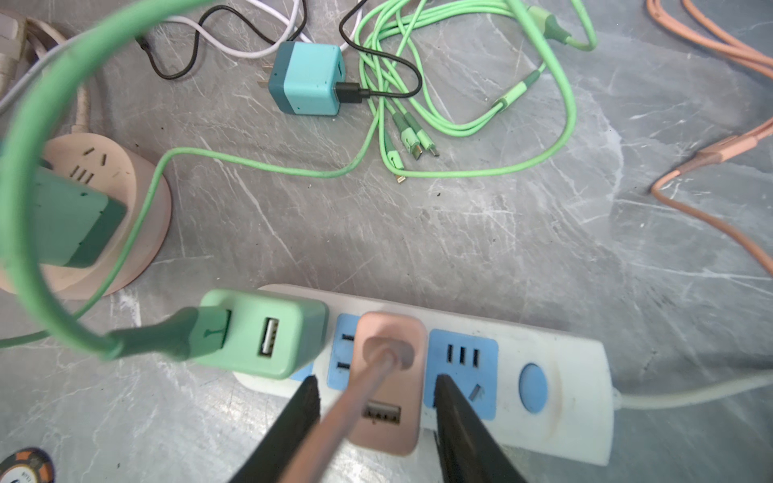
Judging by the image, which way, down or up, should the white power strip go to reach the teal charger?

up

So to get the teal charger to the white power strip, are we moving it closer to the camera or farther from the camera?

closer

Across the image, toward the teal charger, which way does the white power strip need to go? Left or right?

left

